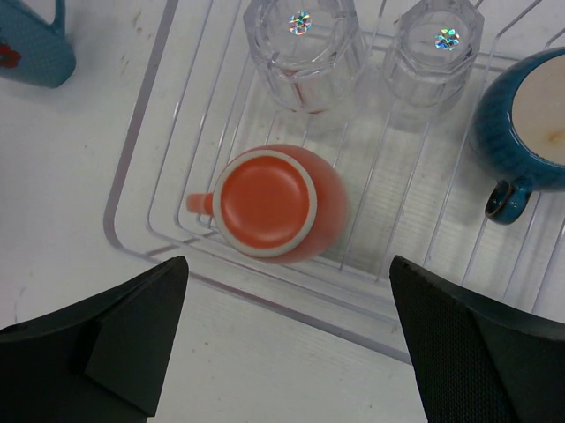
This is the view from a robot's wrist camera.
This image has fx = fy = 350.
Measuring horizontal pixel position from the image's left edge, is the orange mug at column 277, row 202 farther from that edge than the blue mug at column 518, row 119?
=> No.
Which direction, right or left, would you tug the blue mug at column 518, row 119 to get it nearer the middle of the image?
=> Left.
